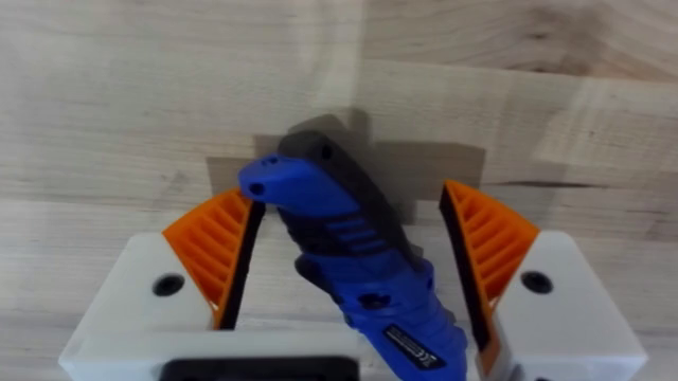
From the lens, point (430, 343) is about 22.6 centimeters away.
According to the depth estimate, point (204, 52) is 17.5 centimeters from the camera.
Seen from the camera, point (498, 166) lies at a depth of 20.6 centimeters.
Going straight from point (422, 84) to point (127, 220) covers 18.1 centimeters.
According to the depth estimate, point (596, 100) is 18.7 centimeters from the camera.
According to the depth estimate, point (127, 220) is 22.4 centimeters from the camera.
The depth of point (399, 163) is 20.5 centimeters.
